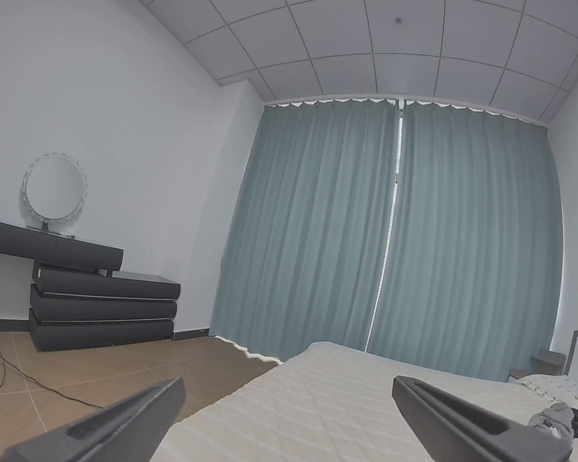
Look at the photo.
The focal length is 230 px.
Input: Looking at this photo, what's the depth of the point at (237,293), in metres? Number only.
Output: 2.22
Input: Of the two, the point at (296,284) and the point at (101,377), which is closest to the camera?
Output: point at (101,377)
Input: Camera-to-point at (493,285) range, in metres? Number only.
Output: 1.44
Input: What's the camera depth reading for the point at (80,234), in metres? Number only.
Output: 1.37
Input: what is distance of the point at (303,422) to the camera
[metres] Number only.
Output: 0.48
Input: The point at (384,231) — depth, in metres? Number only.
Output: 1.90
